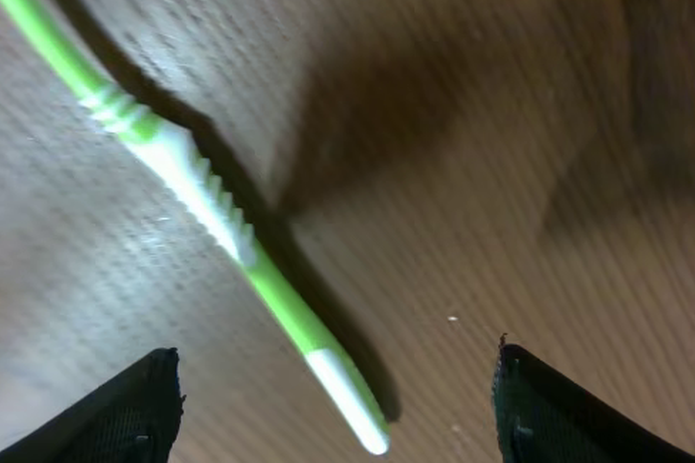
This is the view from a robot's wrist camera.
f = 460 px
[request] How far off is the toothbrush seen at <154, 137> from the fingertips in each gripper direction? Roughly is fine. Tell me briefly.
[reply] Should be 4 centimetres left, 4 centimetres up and 3 centimetres forward.
